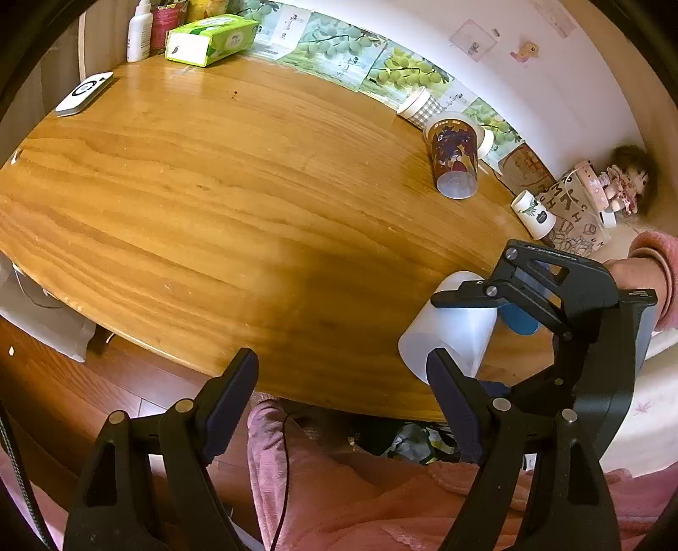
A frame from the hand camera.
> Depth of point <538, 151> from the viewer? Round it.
About 0.41 metres
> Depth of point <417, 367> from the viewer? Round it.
About 0.18 metres
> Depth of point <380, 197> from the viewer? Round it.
About 0.25 metres
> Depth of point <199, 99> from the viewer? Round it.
About 0.21 metres
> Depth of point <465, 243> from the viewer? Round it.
About 0.29 metres
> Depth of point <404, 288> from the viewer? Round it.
About 0.22 metres
